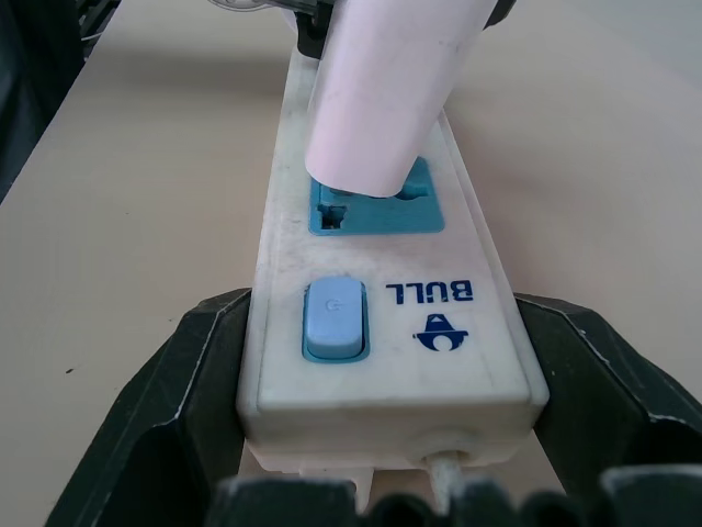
(1) Give me the depth of the power strip seen at (384, 318). No need to be exact. Use a full sentence.
Solution: The power strip seen at (384, 318) lies at roughly 8 cm from the camera.
(2) Where along the depth axis is the point at (455, 361), counting from the camera? No need to be exact. Use a full sentence.
Solution: From the lens, the point at (455, 361) is about 8 cm away.
(3) Estimate depth: the point at (419, 430). No need to be exact. Use a full sentence.
Solution: From the viewpoint of this photo, the point at (419, 430) is 8 cm away.
(4) Is the point at (454, 365) further back in the scene than the point at (286, 153)?
Solution: No
